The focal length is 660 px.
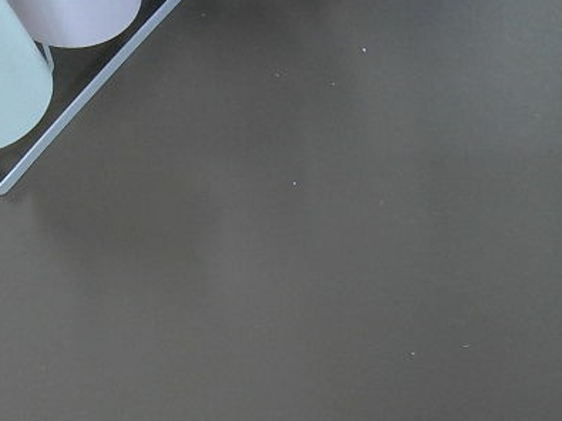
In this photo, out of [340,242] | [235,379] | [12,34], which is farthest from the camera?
[340,242]

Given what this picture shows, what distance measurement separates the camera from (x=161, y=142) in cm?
43.8

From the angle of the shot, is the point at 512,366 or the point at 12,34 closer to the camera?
the point at 12,34

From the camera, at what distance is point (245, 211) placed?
0.433 meters

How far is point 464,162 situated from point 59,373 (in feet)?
0.984

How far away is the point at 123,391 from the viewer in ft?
1.290

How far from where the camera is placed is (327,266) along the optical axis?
1.414 feet

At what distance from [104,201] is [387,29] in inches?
9.20

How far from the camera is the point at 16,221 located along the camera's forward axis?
412 millimetres

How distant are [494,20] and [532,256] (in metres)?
0.175

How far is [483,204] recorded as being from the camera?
457 millimetres

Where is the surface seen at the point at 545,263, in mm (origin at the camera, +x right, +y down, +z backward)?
(178, 36, -451)

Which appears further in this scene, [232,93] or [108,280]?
[232,93]

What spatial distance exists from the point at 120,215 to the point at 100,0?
0.138m

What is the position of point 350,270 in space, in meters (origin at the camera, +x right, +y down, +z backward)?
(0.045, 0.040, -0.432)

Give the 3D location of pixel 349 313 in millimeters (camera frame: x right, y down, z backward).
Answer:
(44, 66, -425)

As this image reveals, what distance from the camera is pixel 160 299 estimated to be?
411 millimetres

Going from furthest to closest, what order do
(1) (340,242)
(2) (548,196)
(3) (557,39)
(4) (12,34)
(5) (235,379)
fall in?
(3) (557,39) → (2) (548,196) → (1) (340,242) → (5) (235,379) → (4) (12,34)

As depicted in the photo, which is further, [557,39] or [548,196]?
[557,39]

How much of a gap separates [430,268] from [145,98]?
0.723 ft

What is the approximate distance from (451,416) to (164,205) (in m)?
0.227

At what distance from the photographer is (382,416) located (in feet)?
1.346

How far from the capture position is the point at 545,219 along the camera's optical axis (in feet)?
1.509
